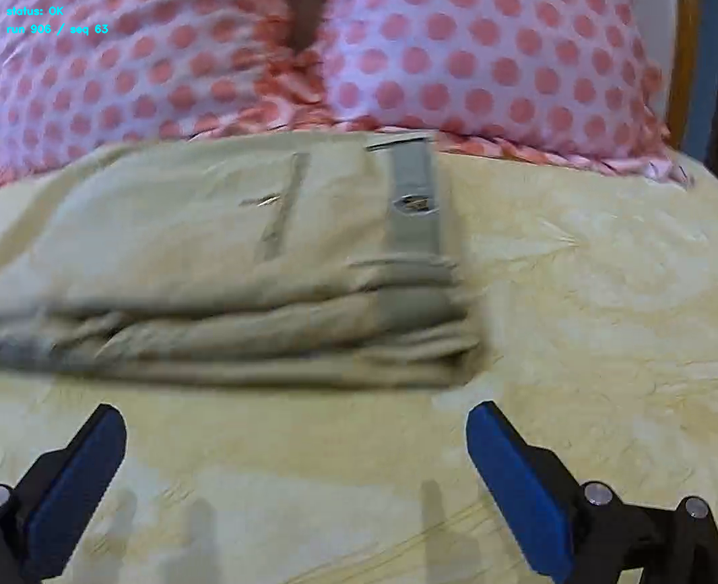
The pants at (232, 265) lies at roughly 18.3 cm from the camera.
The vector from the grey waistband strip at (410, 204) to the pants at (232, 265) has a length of 11.2 cm.
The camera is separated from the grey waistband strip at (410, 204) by 23.9 cm.
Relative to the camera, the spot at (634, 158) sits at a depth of 37.3 cm.
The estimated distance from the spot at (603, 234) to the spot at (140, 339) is 29.0 cm.
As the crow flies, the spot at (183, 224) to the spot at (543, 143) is 34.7 cm.
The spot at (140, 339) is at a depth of 15.0 cm.
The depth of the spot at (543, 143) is 37.5 cm.
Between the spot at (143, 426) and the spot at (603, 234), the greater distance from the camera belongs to the spot at (603, 234).
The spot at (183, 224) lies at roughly 22.9 cm from the camera.
